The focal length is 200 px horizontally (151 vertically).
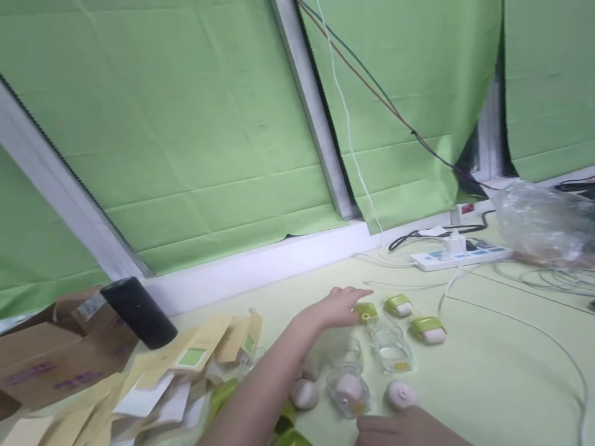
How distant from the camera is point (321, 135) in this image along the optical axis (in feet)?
2.086

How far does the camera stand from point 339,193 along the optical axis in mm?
713

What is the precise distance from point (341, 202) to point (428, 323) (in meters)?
0.509

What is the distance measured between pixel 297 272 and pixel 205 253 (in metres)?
0.321

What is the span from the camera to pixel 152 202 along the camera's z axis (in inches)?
23.95

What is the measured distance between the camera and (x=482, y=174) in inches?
35.79

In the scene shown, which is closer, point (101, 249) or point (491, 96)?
point (101, 249)

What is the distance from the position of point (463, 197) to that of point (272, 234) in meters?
0.735

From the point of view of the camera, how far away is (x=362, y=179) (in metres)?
0.655

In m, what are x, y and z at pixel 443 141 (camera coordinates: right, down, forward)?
(0.570, -0.422, 0.771)

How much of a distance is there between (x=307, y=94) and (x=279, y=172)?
0.311 meters

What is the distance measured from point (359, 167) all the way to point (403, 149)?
19.5cm

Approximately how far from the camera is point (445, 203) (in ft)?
2.476

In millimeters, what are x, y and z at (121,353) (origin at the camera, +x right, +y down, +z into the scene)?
(-399, 393, 453)

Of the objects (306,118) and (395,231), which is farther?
(395,231)

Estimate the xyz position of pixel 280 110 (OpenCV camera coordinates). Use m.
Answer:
(-0.053, -0.466, 0.608)

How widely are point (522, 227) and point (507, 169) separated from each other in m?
0.744

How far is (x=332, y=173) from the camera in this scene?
0.690m

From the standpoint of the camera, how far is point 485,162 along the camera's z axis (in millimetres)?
874

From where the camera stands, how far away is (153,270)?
645 millimetres
